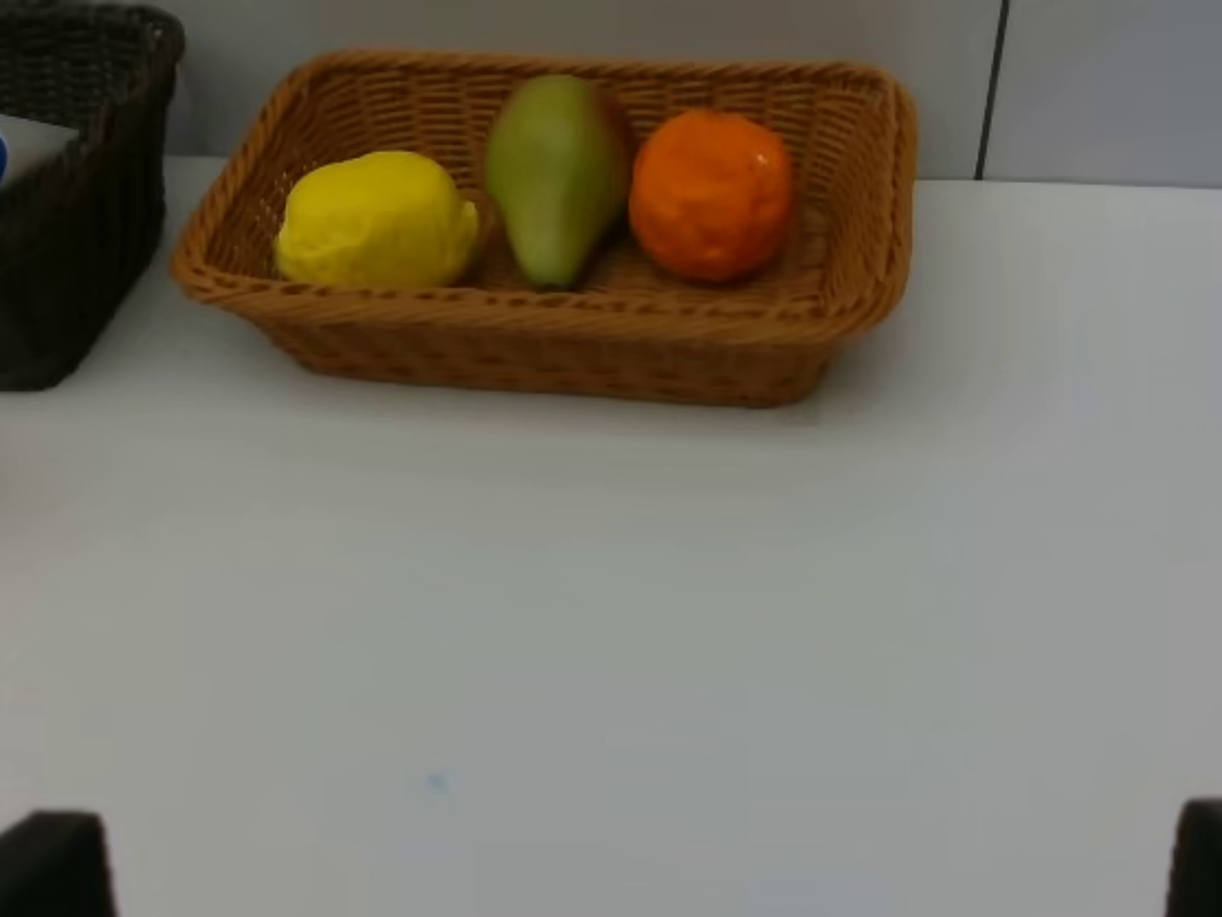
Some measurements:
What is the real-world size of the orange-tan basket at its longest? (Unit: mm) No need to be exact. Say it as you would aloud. Three hundred millimetres
